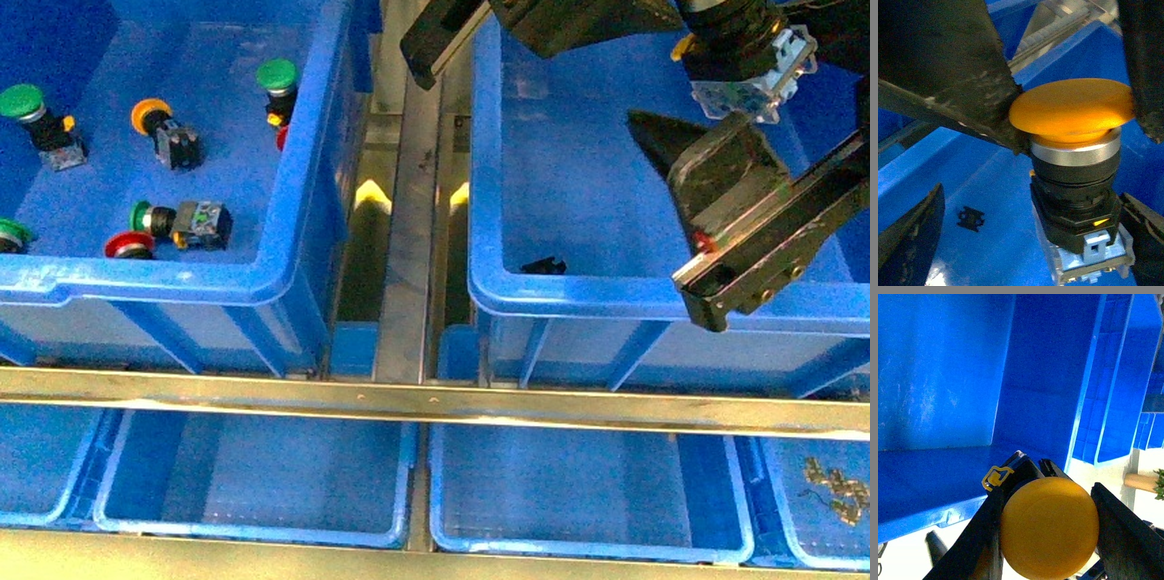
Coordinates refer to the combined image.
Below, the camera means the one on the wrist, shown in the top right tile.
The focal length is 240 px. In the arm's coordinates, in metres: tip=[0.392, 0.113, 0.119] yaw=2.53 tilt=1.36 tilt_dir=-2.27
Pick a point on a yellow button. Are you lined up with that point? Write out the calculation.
Yellow button: at (1072, 109)
Where the gripper would land if lowered vertically: (1028, 199)
Offset right in the picture: about -0.013 m (measured parallel to the ground, though from here the point appears right of the landing spot)
Offset up in the picture: about -0.006 m (measured parallel to the ground, though from here the point appears above the landing spot)
Picture right, in the arm's axes = (cos(yaw), sin(yaw)) = (cos(2.53), sin(2.53)) = (-0.819, 0.574)
Picture up, in the arm's axes = (-sin(yaw), cos(yaw)) = (-0.574, -0.819)
Move = offset right * picture right + offset up * picture up = -0.013 * (-0.819, 0.574) + (-0.006) * (-0.574, -0.819) = (0.014, -0.003) m
Target = tip + move = (0.392, 0.113) + (0.014, -0.003) = (0.406, 0.110) m
Length of the move = sqrt(0.014^2 + (-0.003)^2) = 0.014 m
Lined up (within 0.02 m)? 0.014 < 0.02, so yes
